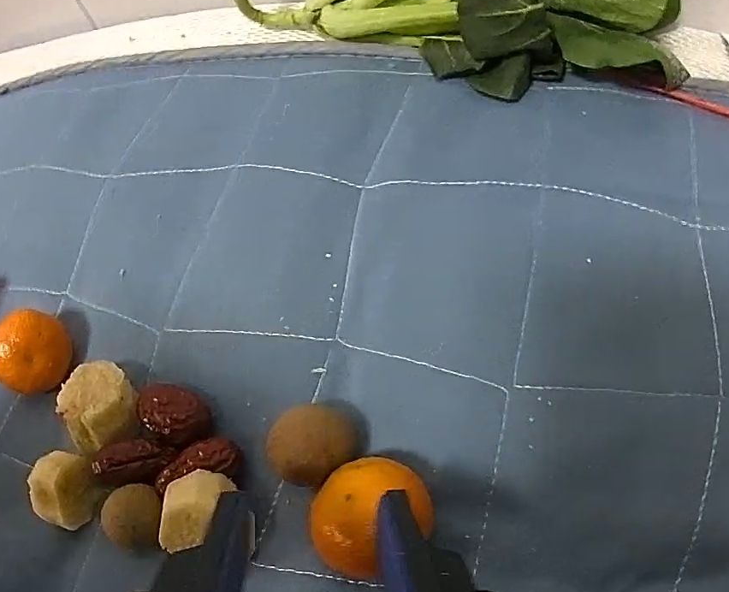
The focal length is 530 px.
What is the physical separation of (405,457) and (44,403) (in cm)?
14.6

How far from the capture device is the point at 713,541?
115 mm

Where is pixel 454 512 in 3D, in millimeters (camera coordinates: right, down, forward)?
(26, 60, 138)

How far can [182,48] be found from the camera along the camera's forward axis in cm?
28.2

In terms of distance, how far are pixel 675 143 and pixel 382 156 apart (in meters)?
0.124

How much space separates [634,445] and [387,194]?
123mm

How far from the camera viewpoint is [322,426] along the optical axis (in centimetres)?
14.6

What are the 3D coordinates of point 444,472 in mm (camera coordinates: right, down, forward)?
(24, 50, 144)

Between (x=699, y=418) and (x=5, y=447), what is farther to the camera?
(x=5, y=447)

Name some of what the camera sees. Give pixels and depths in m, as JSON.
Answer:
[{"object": "orange", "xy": [351, 520], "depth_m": 0.124}]

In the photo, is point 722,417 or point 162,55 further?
point 162,55

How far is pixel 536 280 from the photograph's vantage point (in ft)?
0.550

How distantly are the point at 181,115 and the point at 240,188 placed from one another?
71 mm

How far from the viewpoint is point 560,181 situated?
7.29 inches

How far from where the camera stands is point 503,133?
0.666 feet

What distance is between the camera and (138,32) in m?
0.303

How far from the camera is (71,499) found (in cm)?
15.0
